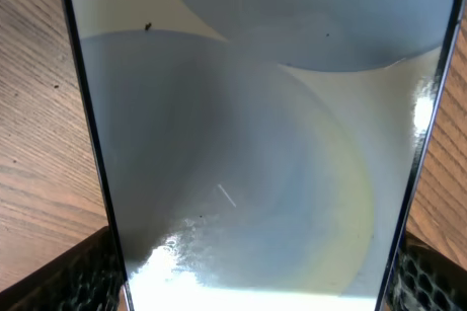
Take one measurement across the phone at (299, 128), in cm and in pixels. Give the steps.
True span ≈ 7.2 cm
Endpoints: (89, 128), (430, 128)
Span in pixels = 430 − 89 = 341 px
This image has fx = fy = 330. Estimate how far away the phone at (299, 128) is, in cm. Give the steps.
Depth = focal length × true span ÷ span in pixels = 330 × 7.2 ÷ 341 = 7.0 cm
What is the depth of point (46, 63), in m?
0.151
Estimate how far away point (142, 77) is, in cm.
6.6
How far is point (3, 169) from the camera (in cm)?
19.4
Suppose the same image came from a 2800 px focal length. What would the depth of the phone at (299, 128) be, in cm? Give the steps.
Depth = focal length × true span ÷ span in pixels = 2800 × 7.2 ÷ 341 = 59.1 cm
